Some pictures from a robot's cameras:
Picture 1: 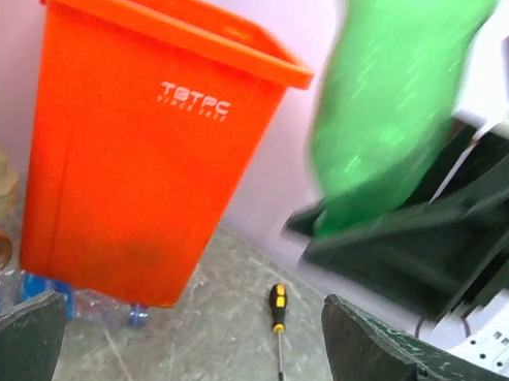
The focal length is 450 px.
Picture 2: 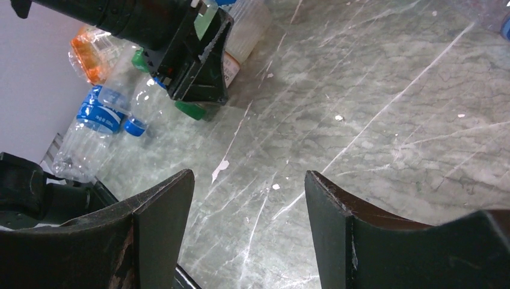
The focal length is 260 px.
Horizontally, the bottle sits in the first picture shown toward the right.
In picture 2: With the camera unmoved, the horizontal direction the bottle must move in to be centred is right.
